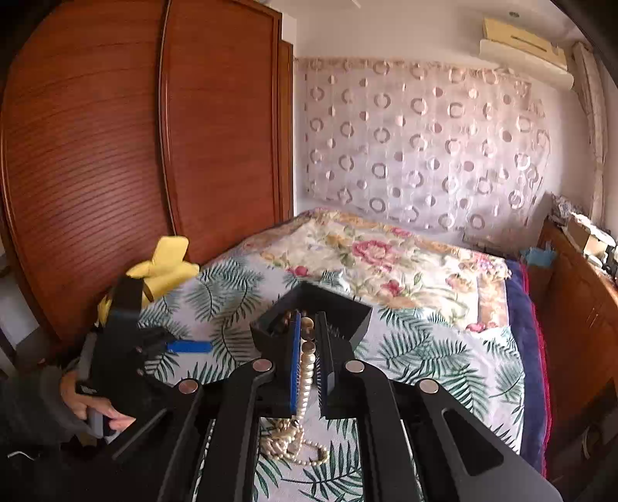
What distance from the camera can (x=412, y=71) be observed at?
4.405 feet

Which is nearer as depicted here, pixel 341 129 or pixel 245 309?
pixel 245 309

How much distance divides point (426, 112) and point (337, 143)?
87.3cm

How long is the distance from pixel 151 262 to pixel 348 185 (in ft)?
6.242

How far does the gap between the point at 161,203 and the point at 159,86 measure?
49.6cm

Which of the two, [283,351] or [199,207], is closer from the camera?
[283,351]

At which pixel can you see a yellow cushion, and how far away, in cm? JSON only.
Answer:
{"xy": [166, 263], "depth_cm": 64.9}

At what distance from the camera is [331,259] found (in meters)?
1.096

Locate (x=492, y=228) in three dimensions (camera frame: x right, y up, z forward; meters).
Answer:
(1.557, 0.268, 1.554)

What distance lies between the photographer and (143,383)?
0.520 feet

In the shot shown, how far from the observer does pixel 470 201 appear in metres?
1.600

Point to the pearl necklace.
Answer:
[307, 371]

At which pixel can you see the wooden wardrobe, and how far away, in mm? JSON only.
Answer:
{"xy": [116, 155], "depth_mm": 586}

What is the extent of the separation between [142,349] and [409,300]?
33.53 inches

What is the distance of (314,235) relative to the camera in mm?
1279

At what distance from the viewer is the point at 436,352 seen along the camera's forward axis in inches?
12.31

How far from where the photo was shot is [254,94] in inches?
39.61

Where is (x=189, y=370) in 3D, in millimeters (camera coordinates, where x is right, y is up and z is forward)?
(-174, -162, 291)

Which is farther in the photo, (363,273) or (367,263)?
(367,263)

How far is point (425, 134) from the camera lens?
1.569 metres
